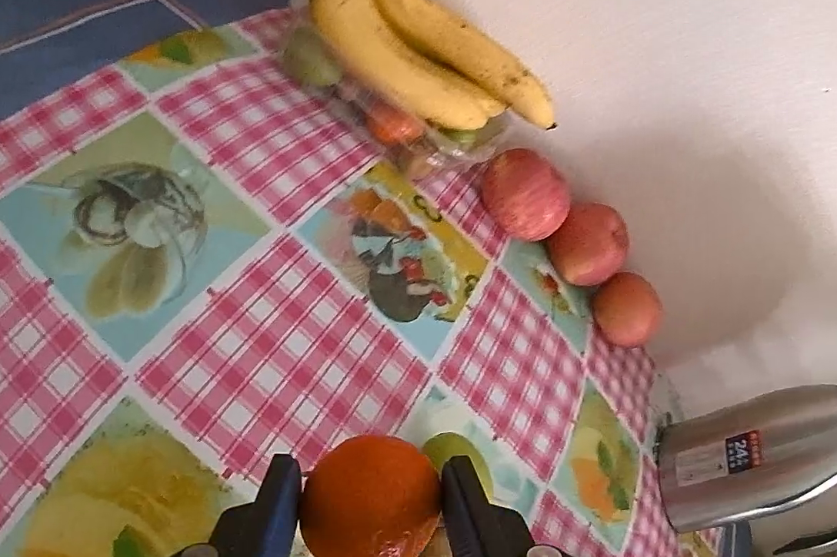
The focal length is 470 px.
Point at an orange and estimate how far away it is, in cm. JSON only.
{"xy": [371, 498], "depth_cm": 10.3}
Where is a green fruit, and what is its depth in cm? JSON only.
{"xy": [308, 61], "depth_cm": 29.9}
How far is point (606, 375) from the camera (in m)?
0.399
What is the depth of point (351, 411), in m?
0.250
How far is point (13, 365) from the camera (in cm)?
16.5
